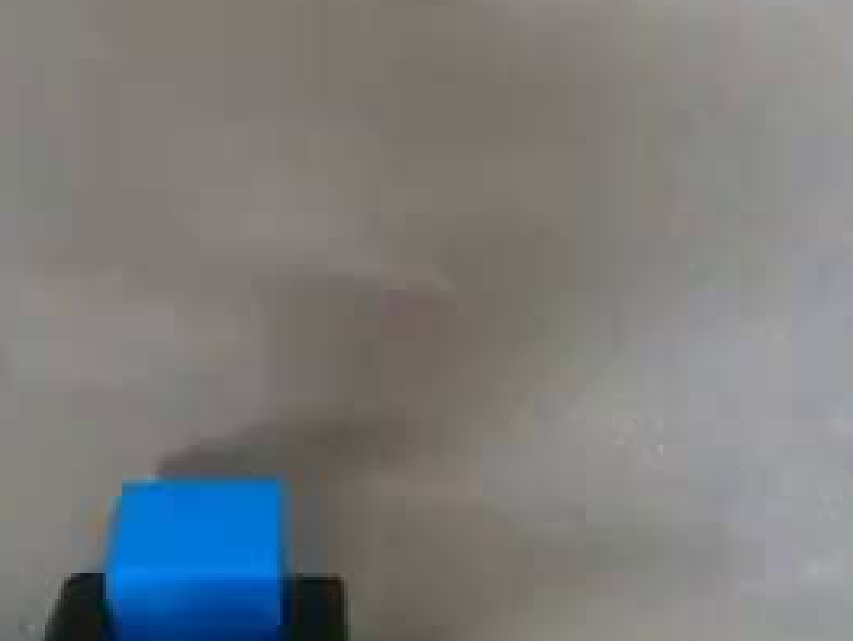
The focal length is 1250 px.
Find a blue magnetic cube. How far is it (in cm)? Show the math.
Location: (194, 565)
Edge pixels: (107, 599), (281, 599)
Size in the image = 281 − 107 = 174 px
Actual size ≈ 1.9 cm
Distance from the camera = focal length × actual size / size in the image = 1250 × 1.9 / 174 = 13.6 cm
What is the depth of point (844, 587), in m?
0.151
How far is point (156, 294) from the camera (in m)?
0.152
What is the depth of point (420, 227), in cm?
14.6
